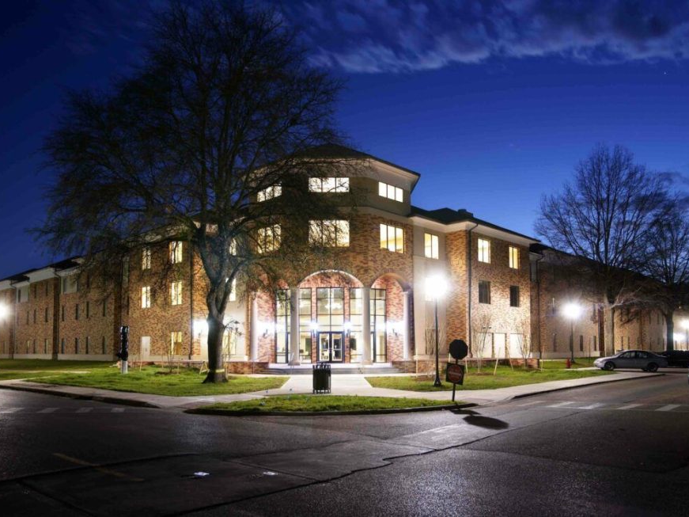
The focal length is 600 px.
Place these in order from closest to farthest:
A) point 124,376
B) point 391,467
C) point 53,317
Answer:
1. point 391,467
2. point 124,376
3. point 53,317

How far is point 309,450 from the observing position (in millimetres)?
11018

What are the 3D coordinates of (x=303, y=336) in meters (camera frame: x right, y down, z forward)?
(-2.76, 5.20, 40.32)

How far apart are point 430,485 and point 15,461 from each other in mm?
6610

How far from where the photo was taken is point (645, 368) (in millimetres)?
41587

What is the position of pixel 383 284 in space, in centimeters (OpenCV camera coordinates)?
(268, 181, 4159)

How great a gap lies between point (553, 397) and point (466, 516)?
17150 millimetres

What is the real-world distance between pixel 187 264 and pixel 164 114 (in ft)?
25.5

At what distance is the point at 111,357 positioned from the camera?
54.4 meters

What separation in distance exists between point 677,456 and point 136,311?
149 ft

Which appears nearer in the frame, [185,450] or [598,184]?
[185,450]

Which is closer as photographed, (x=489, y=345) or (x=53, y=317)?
(x=489, y=345)

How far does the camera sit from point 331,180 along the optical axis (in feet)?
130

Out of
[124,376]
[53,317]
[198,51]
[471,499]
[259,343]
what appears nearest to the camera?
[471,499]

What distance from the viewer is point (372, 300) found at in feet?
135

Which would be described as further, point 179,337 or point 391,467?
point 179,337

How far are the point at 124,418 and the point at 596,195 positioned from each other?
4352cm

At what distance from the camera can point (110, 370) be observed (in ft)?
126

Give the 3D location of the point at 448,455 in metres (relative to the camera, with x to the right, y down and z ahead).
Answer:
(1.83, 3.47, 10.59)

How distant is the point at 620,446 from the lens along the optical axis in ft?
37.6

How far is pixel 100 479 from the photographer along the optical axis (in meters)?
8.46

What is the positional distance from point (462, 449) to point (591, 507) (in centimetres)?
417

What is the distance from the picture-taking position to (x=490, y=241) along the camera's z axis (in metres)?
48.1
